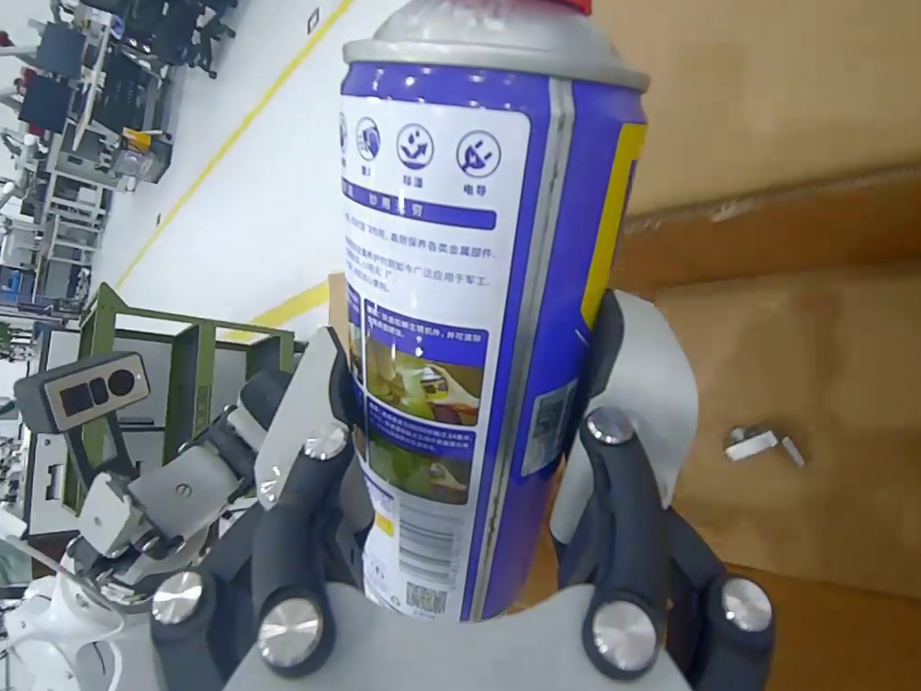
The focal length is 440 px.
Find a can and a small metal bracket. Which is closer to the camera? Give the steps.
Can: at (473, 233), depth ≈ 7.8 cm
Small metal bracket: at (762, 444), depth ≈ 30.4 cm
Depths: 7.8 < 30.4
Closer: can
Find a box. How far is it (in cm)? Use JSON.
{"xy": [822, 50], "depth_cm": 16.3}
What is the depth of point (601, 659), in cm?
5.4
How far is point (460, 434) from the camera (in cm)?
9.9
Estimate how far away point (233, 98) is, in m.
3.221
